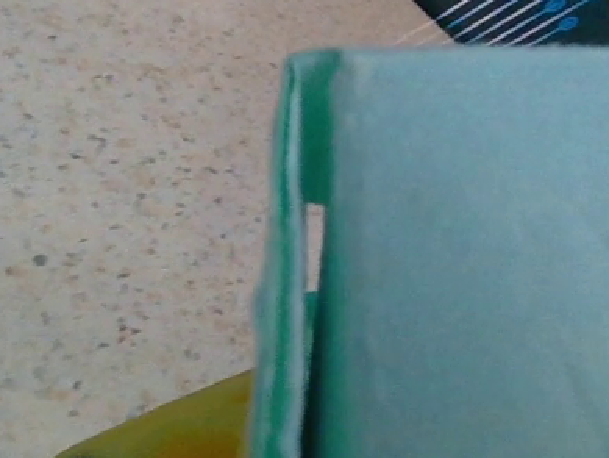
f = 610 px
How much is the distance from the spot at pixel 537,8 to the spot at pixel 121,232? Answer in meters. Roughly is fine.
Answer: They're about 0.53m apart.
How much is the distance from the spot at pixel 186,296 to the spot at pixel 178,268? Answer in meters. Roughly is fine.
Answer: They're about 0.01m apart.
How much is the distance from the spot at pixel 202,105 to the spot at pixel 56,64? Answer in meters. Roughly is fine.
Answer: They're about 0.06m apart.
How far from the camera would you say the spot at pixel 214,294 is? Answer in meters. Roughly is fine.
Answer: Its depth is about 0.19m.
